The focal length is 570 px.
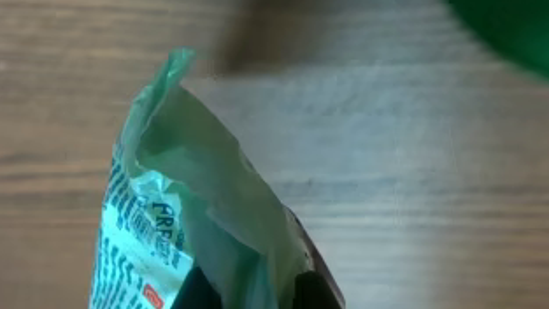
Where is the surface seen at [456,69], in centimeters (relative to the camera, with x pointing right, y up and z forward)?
(5.9, 2.8, 18.1)

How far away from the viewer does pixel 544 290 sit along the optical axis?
0.815 ft

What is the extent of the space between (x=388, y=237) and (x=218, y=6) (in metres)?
0.122

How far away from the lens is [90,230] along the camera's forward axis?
0.923ft

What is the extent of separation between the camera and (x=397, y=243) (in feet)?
0.803

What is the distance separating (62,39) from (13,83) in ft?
0.118

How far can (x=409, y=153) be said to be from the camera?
0.687 ft

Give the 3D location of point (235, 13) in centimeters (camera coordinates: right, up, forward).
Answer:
(-1.3, 4.6, 18.2)

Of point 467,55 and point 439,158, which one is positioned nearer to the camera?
point 467,55

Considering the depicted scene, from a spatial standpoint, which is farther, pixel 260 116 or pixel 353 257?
pixel 353 257

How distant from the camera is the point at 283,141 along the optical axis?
21.7 centimetres

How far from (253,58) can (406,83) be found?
5.2cm

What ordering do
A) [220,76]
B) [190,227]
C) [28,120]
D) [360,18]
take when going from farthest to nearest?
[28,120] → [220,76] → [360,18] → [190,227]

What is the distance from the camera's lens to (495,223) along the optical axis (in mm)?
226

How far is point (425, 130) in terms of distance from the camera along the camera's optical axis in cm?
20.1

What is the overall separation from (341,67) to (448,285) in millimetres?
123

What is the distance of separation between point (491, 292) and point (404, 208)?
63 millimetres

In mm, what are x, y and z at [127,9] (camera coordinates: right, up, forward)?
(-50, 49, 189)

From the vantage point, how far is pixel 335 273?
267mm

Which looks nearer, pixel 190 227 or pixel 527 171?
pixel 190 227

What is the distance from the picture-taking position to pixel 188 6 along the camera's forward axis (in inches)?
7.22

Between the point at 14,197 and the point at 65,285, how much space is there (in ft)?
0.228

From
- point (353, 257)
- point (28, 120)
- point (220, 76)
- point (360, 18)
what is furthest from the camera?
point (353, 257)
